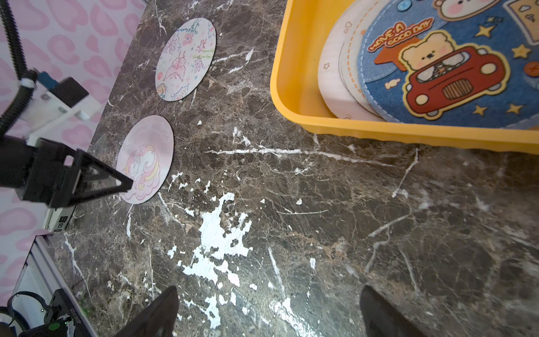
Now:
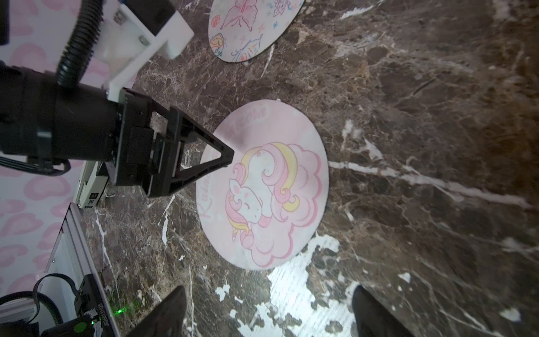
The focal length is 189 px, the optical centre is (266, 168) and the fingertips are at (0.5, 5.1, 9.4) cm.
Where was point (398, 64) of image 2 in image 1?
[254, 95]
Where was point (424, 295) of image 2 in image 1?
[270, 207]
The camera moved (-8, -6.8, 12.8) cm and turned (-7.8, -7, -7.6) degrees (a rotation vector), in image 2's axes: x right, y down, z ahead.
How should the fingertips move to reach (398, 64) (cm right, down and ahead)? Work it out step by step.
In image 1: (254, 95)
Lens distortion: small
Without the rotation = (254, 95) rotated by (7.8, 7, 7.6) degrees = (289, 64)
Shift in x = 289 - 398 = -109 px
Pixels from centre = 289 - 266 = 23 px
Depth = (focal length * move right - pixels from centre * move ahead) / shift = (189 * (-8) - 23 * 12.8) / (-109) = (-1512 - 294.4) / (-109) = -1806.4 / (-109) = 16.6 cm
Right of the camera ≈ 11.6 cm
Down from the camera ≈ -8.6 cm
Offset = (right, down, depth) - fingertips = (11.6, -8.6, 16.6) - (0.5, 5.1, 9.4) = (11.1, -13.7, 7.2) cm
Between the fingers? no
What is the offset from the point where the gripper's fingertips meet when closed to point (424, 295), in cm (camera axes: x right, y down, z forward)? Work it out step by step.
In image 1: (270, 207)
Lens distortion: small
Without the rotation = (270, 207) rotated by (7.8, 7, 7.6) degrees = (289, 183)
Shift in x = 289 - 424 = -135 px
Pixels from centre = 289 - 266 = 23 px
Depth = (focal length * move right - pixels from centre * move ahead) / shift = (189 * (-8) - 23 * 12.8) / (-135) = (-1512 - 294.4) / (-135) = -1806.4 / (-135) = 13.4 cm
Right of the camera ≈ 11.2 cm
Down from the camera ≈ 8.5 cm
Offset = (right, down, depth) - fingertips = (11.2, 8.5, 13.4) - (0.5, 5.1, 9.4) = (10.7, 3.4, 4.0) cm
Between the fingers? no
